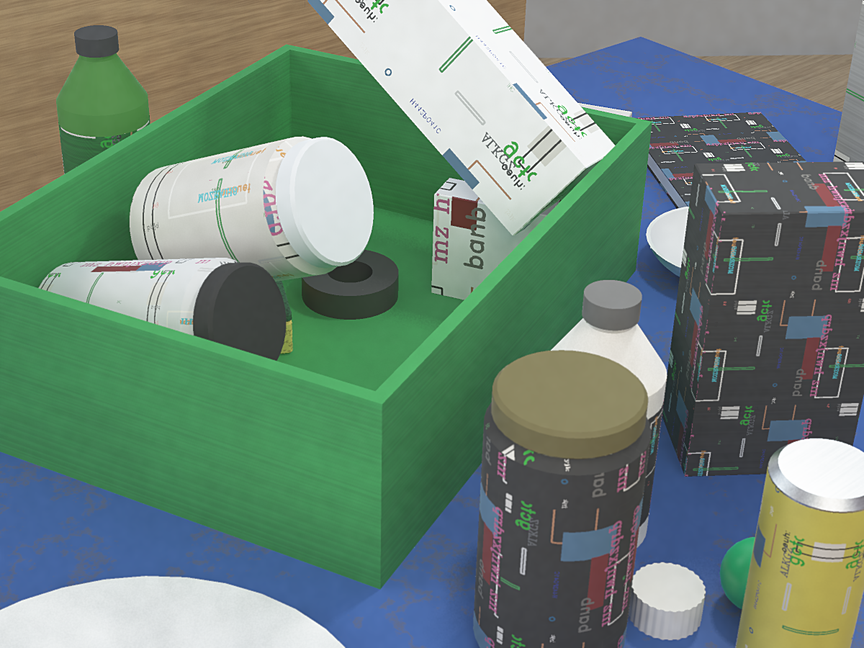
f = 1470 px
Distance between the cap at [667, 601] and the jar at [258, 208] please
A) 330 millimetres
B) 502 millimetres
A) 330 millimetres
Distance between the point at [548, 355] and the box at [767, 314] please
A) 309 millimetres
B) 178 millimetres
B) 178 millimetres
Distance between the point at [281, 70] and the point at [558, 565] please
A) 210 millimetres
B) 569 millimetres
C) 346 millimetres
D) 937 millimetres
B) 569 millimetres
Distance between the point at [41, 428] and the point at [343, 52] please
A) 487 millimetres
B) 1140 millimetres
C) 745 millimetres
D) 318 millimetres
C) 745 millimetres
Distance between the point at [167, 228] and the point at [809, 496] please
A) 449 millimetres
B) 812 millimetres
A) 449 millimetres
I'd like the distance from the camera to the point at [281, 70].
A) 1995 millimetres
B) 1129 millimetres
B) 1129 millimetres
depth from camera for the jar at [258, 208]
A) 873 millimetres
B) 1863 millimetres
A) 873 millimetres
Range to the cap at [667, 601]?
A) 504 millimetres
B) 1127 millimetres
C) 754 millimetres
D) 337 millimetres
C) 754 millimetres
